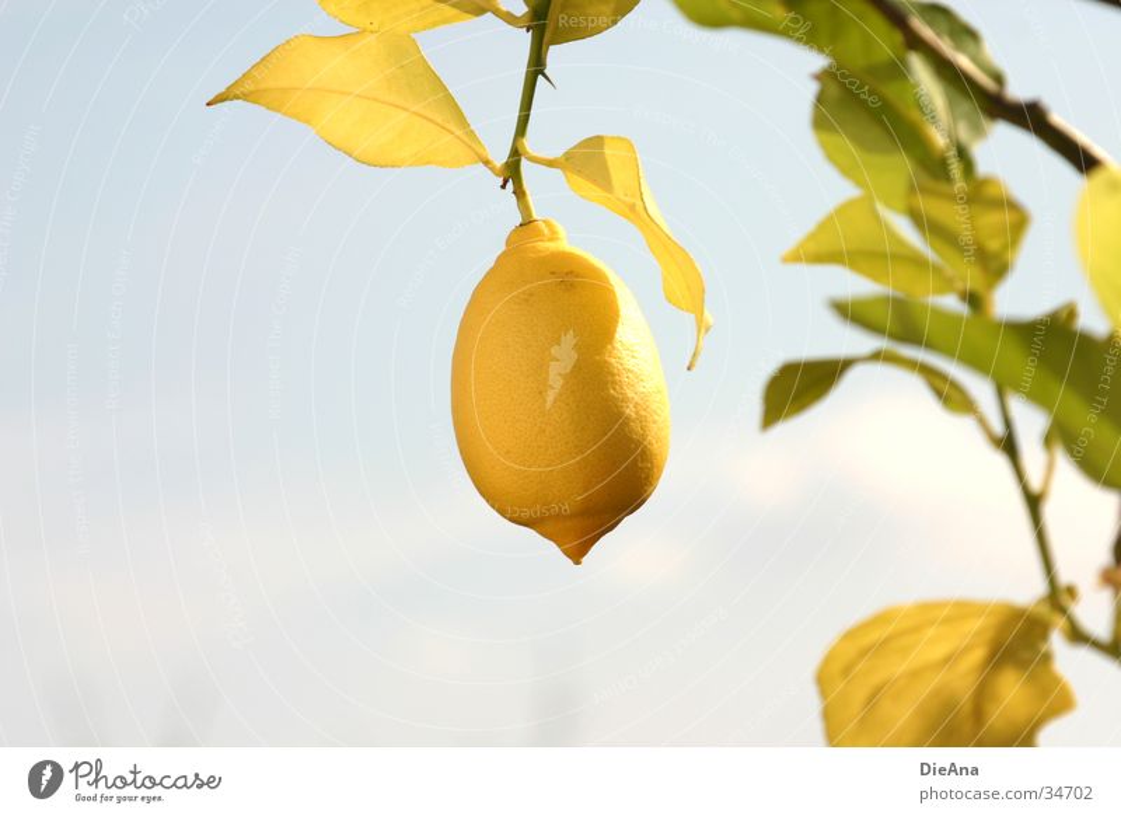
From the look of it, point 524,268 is 19 inches from the camera.
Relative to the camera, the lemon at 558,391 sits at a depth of 19 inches.
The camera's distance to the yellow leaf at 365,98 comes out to 19 inches.
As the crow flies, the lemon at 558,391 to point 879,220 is 4 inches.
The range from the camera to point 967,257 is 19 inches.
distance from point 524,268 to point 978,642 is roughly 6 inches
